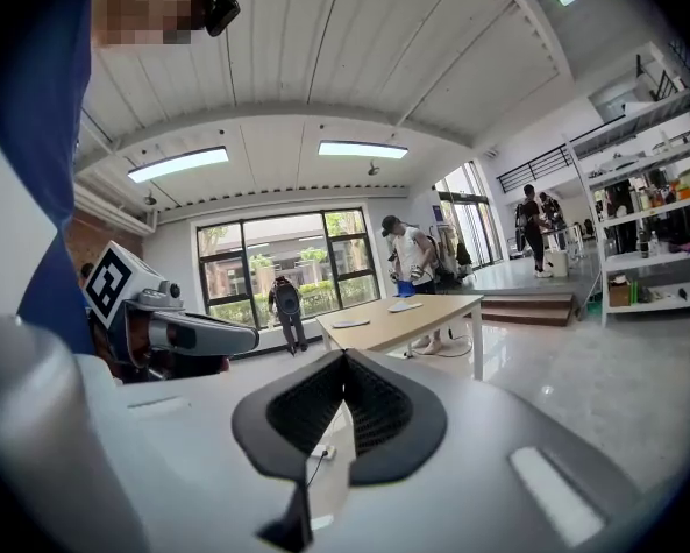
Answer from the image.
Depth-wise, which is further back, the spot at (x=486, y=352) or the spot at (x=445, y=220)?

spot at (x=445, y=220)

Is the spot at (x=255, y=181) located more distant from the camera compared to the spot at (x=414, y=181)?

No.

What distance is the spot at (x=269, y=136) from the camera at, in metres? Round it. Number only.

1.6

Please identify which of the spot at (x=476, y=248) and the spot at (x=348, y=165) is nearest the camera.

spot at (x=348, y=165)

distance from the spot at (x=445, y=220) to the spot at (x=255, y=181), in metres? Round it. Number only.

4.5

